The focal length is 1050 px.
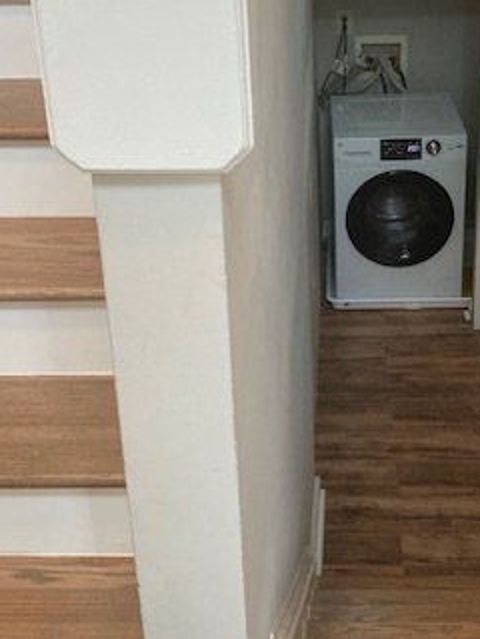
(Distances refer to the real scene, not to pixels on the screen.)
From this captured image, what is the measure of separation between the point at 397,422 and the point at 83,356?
268cm

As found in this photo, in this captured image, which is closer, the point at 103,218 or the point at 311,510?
the point at 103,218

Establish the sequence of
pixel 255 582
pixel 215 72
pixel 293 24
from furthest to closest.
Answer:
1. pixel 293 24
2. pixel 255 582
3. pixel 215 72

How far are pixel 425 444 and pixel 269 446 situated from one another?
2596 millimetres

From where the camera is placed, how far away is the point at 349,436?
4.10 metres

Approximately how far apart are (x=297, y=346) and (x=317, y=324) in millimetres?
2073

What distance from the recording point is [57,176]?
1735 millimetres

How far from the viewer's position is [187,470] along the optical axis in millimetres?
1112

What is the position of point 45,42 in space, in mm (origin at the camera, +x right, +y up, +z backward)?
(-165, 235, -886)

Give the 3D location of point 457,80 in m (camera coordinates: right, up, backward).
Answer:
(1.09, 1.20, -5.17)

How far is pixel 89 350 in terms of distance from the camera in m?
1.64

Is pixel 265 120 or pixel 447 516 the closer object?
pixel 265 120

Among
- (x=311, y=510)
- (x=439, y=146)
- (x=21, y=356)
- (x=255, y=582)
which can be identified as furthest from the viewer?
(x=439, y=146)

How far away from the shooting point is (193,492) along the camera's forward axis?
1125 mm

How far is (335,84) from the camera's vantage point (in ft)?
16.9

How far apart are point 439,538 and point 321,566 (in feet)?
1.52

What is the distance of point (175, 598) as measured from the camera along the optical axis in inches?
47.1

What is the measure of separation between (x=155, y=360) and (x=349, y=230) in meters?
3.84

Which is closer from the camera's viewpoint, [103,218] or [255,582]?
[103,218]

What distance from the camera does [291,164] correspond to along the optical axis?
79.1 inches

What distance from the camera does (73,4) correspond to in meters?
0.87

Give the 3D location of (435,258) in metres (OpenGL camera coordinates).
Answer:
(0.90, 0.28, -4.83)

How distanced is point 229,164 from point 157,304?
169 mm
